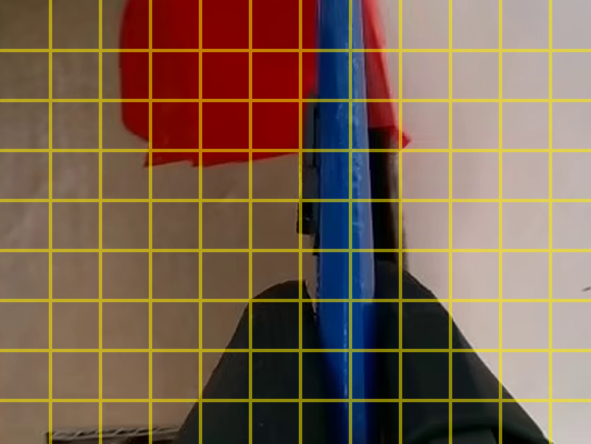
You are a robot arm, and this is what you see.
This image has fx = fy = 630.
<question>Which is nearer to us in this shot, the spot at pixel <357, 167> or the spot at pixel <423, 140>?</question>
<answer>The spot at pixel <357, 167></answer>
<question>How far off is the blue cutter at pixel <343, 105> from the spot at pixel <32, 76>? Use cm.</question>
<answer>Around 7.3 cm</answer>
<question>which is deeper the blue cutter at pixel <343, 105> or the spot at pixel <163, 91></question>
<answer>The spot at pixel <163, 91></answer>
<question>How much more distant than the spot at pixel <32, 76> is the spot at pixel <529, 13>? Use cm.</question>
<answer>Around 4.2 cm</answer>
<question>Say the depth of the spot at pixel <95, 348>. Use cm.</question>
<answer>Around 11.9 cm</answer>
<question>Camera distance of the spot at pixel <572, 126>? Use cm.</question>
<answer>Around 16.3 cm</answer>
